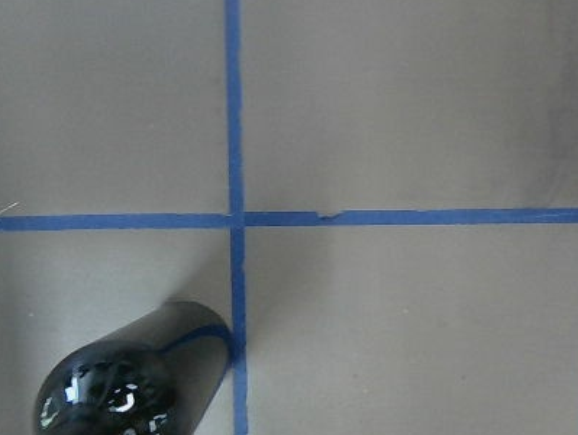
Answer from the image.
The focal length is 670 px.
Relative to the camera, point (132,6) sits at a depth of 45.2cm.
The range from the camera to point (283,322) is 45.2cm.
Point (317,180) is at a depth of 44.7cm.
